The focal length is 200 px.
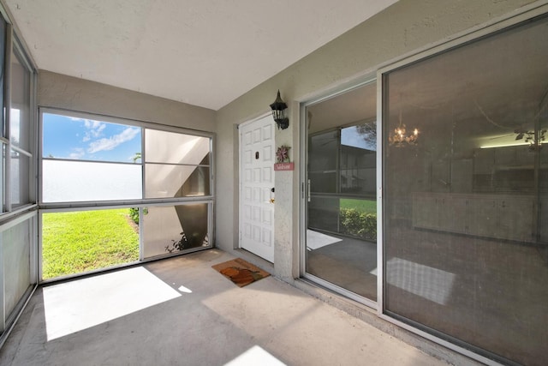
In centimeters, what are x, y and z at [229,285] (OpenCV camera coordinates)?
(-57, 130, 258)

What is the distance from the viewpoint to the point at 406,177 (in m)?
1.72

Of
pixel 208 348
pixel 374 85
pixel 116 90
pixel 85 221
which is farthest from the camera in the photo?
pixel 85 221

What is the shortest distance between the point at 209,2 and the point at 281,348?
2857mm

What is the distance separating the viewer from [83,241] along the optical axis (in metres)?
3.62

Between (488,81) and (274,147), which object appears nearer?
(488,81)

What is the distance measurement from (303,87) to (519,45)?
65.9 inches

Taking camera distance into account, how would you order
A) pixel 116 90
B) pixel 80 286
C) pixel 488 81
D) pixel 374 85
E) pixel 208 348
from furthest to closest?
pixel 116 90 > pixel 80 286 > pixel 374 85 > pixel 208 348 > pixel 488 81

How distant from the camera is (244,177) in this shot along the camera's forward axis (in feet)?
12.0

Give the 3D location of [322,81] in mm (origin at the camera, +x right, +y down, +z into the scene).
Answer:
(530, -1107, 2230)

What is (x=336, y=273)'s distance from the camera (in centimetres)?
260

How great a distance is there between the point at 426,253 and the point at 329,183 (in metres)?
1.26

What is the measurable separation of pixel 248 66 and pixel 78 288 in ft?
11.4

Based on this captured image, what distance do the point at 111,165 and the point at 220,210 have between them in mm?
1864

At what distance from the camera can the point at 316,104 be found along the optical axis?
253 cm

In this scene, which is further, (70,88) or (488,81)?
(70,88)

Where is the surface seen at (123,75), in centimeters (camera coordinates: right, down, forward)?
(-203, -145, 275)

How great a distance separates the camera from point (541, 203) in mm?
1193

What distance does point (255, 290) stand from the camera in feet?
8.19

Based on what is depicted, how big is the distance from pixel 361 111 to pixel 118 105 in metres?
3.40

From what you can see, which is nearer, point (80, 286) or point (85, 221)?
point (80, 286)

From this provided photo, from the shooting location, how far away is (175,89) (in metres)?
3.18

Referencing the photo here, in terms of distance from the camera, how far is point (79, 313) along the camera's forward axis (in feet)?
6.69
